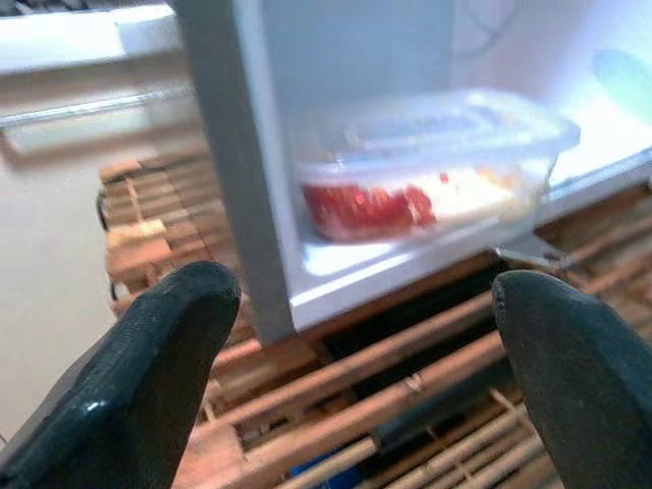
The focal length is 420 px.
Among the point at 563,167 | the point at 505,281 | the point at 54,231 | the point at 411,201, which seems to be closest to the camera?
the point at 505,281

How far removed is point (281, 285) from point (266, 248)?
2.7cm

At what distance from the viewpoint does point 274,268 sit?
222 millimetres

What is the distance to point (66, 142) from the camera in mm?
519

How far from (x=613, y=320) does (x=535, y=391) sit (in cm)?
2.4

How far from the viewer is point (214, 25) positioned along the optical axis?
15.5cm

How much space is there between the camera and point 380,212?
262mm

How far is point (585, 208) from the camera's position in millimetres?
358

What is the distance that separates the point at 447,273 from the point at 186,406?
250 mm

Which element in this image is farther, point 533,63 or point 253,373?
point 533,63

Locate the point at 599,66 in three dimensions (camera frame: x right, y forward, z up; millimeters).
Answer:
(245, 371, 161)

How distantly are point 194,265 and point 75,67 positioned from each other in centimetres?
53.0

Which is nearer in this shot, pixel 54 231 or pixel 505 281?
pixel 505 281

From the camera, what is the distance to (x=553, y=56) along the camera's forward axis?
40.3 centimetres

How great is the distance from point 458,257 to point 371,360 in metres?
0.107

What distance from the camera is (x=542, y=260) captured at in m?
0.290

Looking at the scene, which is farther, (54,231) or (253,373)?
(54,231)

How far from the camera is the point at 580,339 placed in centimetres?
6.7

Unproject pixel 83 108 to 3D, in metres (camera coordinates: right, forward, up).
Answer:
(-0.308, 0.508, 0.169)

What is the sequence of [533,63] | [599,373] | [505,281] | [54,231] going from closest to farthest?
[599,373]
[505,281]
[533,63]
[54,231]

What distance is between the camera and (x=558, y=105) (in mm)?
414

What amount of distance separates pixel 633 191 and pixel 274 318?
0.353 meters

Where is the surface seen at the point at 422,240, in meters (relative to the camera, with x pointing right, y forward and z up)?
(0.062, 0.276, 0.002)
